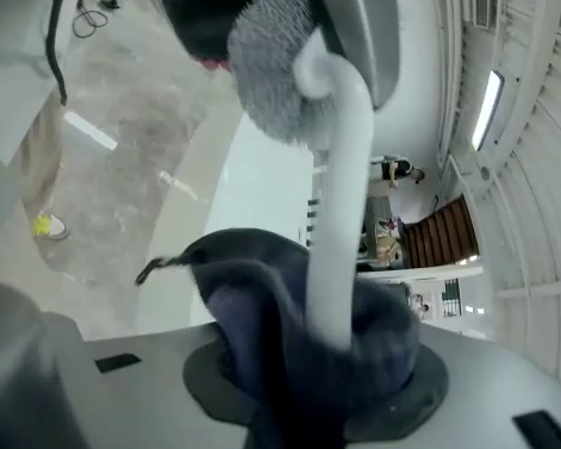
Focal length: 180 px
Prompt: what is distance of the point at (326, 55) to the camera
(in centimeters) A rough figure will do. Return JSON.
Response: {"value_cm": 6}

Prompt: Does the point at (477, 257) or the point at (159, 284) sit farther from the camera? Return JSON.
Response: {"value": "point at (477, 257)"}

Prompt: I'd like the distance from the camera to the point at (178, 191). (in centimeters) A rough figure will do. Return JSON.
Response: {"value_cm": 88}

